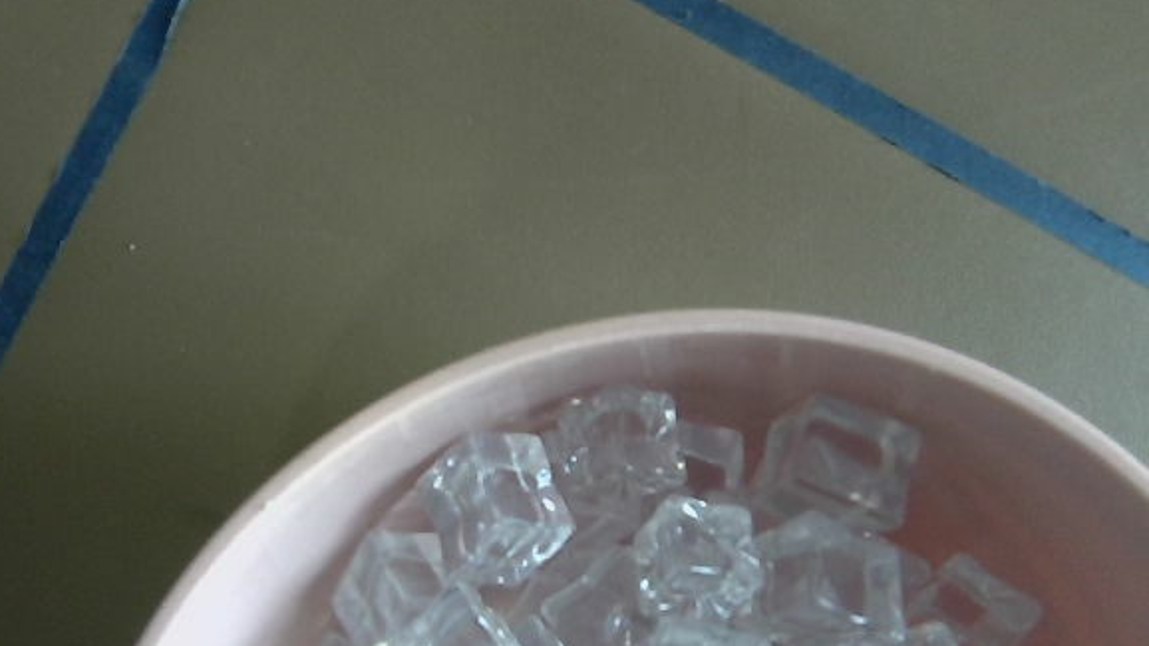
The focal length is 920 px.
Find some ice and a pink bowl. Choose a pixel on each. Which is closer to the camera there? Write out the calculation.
Ice: pixel (493, 499), depth ≈ 18.0 cm
Pink bowl: pixel (1022, 485), depth ≈ 15.9 cm
Compare the depths: 15.9 < 18.0
Closer: pink bowl
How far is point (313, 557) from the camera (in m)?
0.18
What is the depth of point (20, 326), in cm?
23.7
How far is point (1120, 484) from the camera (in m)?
0.14
